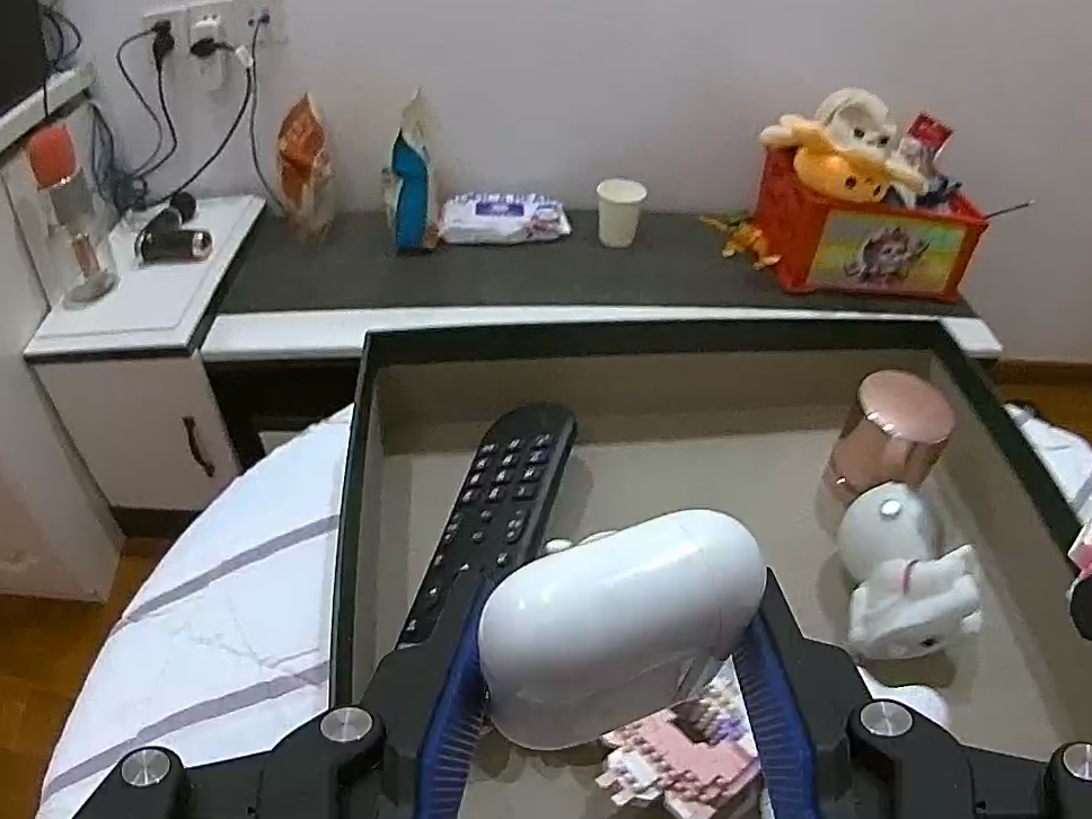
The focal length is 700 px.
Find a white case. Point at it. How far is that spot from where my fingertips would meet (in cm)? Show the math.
Where the fingertips would meet: at (605, 593), depth: about 13.1 cm
White case: at (619, 624), depth: about 9.4 cm
Ahead = object depth - fingertip depth = 9.4 - 13.1 = -3.7 cm
Right of the fingertips: about 0.2 cm
Down from the fingertips: about -0.5 cm
Straight-line distance = sqrt(ahead^2 + right^2 + down^2) = sqrt((-3.7)^2 + 0.2^2 + (-0.5)^2) = 3.7 cm
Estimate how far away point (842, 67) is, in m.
1.005
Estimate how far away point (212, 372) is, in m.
0.828
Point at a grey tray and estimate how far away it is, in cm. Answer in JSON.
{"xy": [1023, 465], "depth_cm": 26.8}
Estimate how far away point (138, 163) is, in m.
0.932
